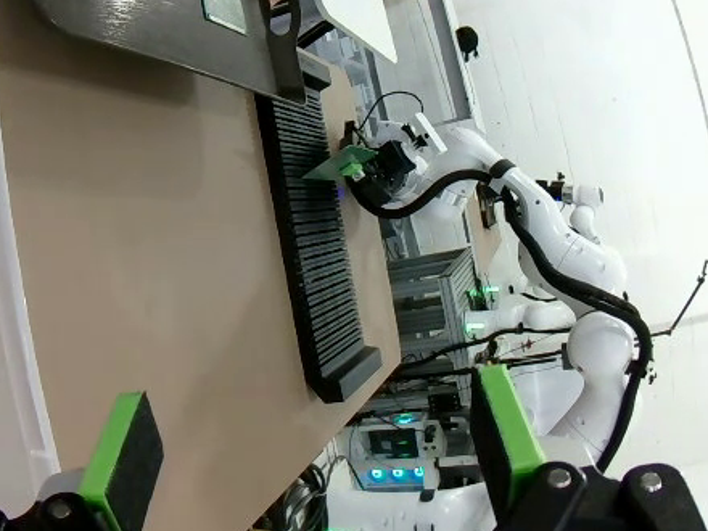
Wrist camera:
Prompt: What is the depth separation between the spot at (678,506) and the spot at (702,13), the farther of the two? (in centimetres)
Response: Relative to the camera, the spot at (702,13) is deeper than the spot at (678,506) by 307.6 centimetres.

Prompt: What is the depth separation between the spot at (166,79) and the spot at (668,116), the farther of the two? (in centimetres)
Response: Relative to the camera, the spot at (668,116) is deeper than the spot at (166,79) by 284.8 centimetres.

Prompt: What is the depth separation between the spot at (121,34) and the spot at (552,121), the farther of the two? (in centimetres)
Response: Relative to the camera, the spot at (552,121) is deeper than the spot at (121,34) by 324.1 centimetres.

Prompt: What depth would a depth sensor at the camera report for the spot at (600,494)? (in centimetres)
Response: Along the camera's viewing axis, the spot at (600,494) is 10.5 centimetres out.

